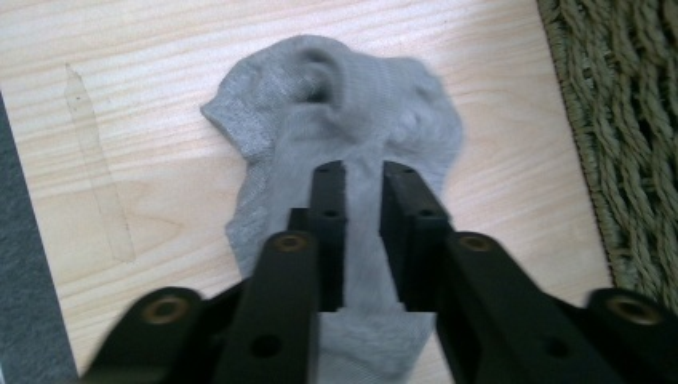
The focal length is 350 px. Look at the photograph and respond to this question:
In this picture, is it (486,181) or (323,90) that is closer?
(323,90)

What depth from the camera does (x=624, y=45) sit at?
12.6 cm

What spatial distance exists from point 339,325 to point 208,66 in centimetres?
12.4

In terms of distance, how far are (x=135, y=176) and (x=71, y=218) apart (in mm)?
33

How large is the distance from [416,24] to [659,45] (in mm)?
88

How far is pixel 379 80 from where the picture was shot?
0.126m

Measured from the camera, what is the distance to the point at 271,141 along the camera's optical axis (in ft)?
0.469

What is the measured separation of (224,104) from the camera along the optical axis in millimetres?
148

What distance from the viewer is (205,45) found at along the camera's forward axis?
0.505ft

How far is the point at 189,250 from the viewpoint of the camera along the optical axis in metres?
0.152

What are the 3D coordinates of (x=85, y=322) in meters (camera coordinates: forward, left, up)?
(0.149, 0.110, -0.056)

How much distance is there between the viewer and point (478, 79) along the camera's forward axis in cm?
15.9

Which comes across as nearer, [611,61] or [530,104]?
[611,61]

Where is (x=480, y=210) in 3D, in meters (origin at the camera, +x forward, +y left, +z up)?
(0.158, -0.065, -0.008)

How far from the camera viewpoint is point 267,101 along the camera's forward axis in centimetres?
14.2

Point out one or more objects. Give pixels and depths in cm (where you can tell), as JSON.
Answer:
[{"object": "grey sock", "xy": [344, 120]}, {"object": "woven basket", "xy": [630, 160], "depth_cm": 13.5}, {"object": "wooden table", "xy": [144, 103], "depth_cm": 15.2}]

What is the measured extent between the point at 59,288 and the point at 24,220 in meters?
0.846
